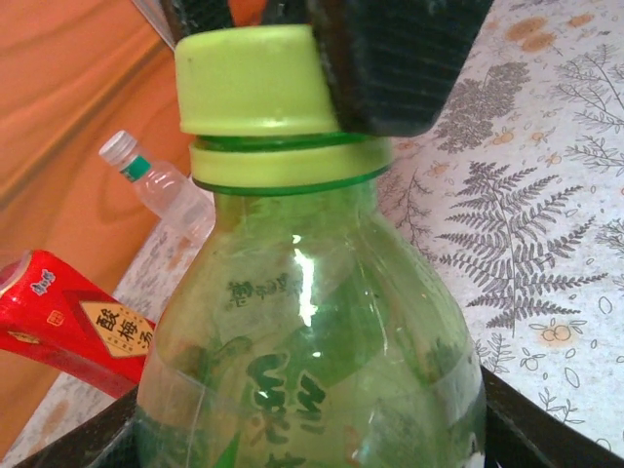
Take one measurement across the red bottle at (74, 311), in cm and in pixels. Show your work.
Physical size ≈ 6.5 cm
Endpoints: (51, 366), (88, 280)
Size in the image = √((88 - 51)² + (366 - 280)²) = 94 px
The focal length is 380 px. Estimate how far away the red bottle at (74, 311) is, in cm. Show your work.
Depth = focal length × physical size / size in the image = 380 × 6.5 / 94 = 26.3 cm
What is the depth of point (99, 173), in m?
0.63
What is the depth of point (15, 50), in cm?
54.7
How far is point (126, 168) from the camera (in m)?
0.43
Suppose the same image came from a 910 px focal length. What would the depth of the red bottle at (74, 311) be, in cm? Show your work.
Depth = focal length × physical size / size in the image = 910 × 6.5 / 94 = 62.9 cm
